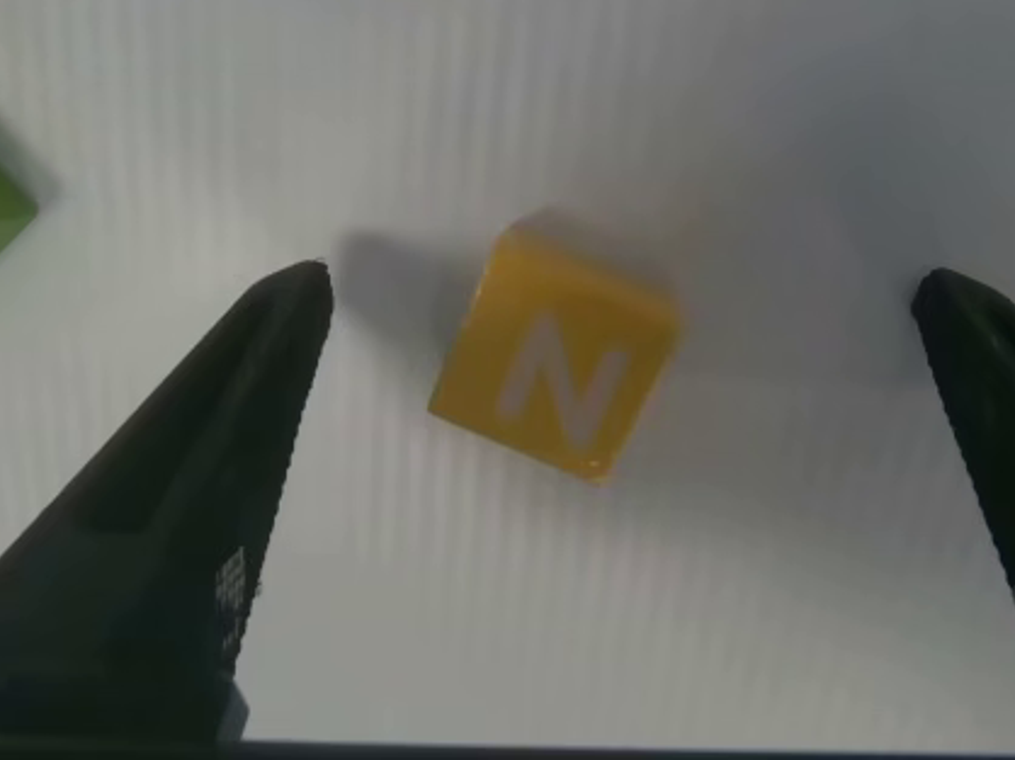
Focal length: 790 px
For a two-finger grasp, how wide is the block at (566,338)?
0.03 m
Along the viewing direction, how far away is the block at (566,338)?
0.11 m
